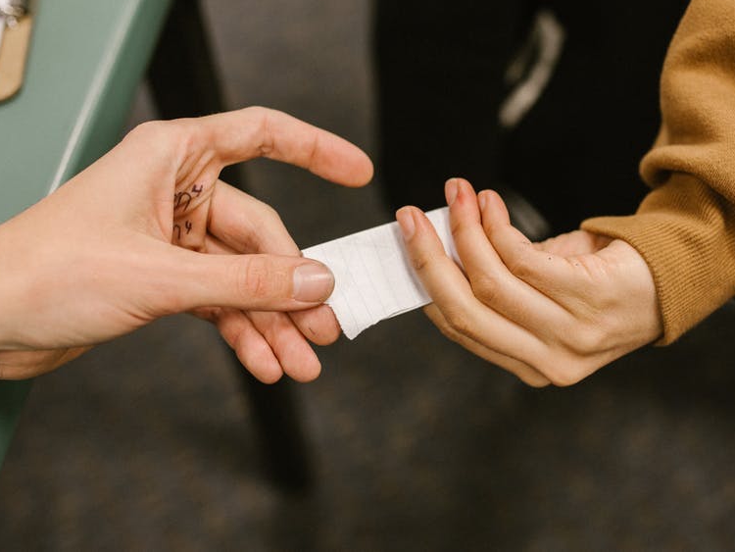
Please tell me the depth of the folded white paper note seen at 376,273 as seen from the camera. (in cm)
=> Somewhere near 48.4 cm.
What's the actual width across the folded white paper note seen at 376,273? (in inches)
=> Around 1.6 in, I'd say.
